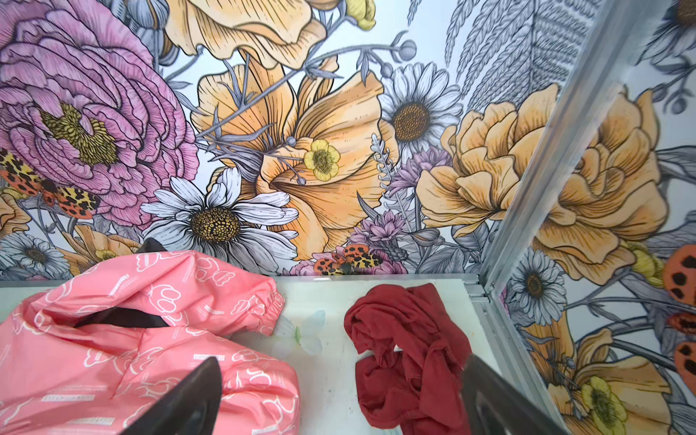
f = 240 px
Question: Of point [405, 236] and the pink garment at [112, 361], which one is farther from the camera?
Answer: point [405, 236]

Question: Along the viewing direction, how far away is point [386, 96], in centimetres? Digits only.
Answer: 33.6

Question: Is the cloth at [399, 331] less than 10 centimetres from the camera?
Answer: No.

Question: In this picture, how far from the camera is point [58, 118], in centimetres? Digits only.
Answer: 36.6

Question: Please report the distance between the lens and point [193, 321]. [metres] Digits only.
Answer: 0.376

